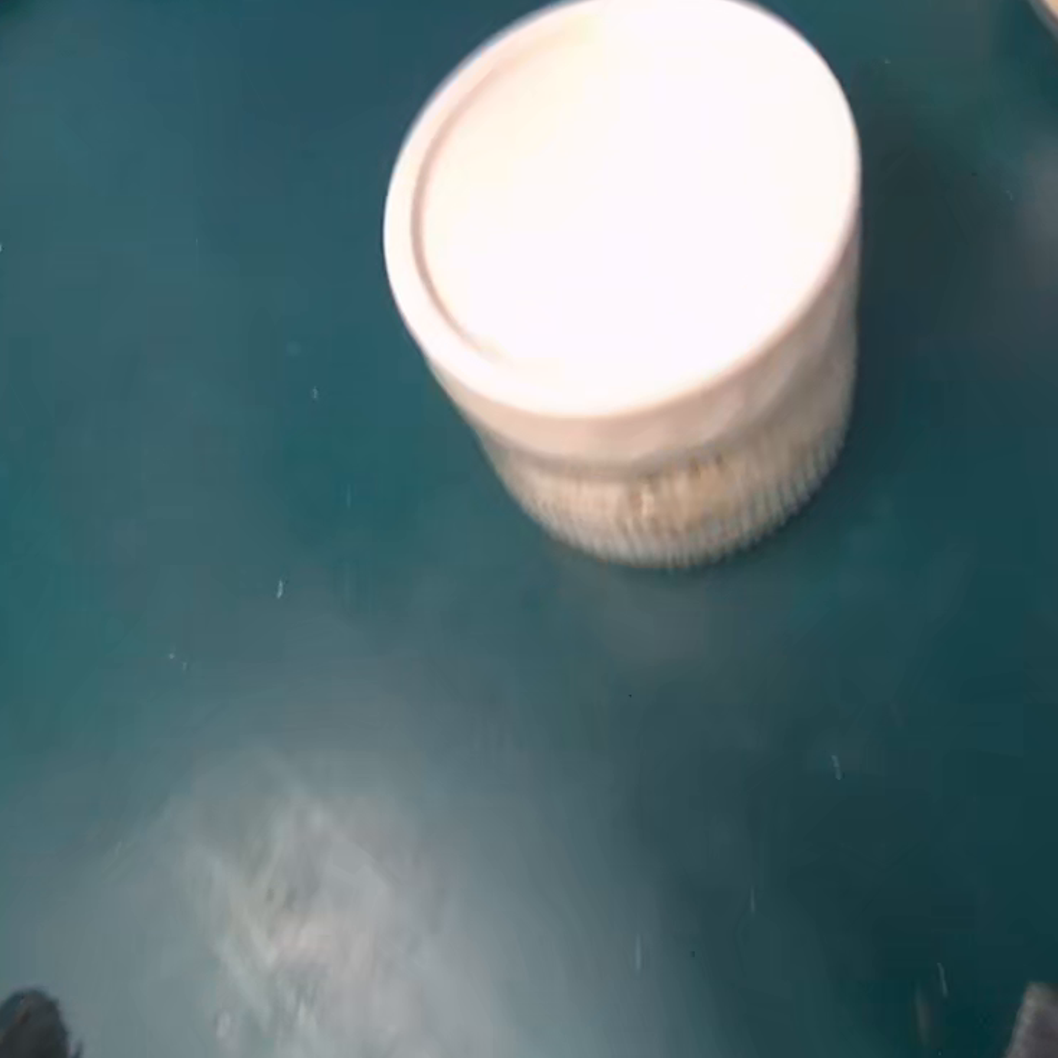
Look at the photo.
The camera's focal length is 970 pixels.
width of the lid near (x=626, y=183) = 7.8 centimeters
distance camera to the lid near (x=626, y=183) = 16.3 centimeters
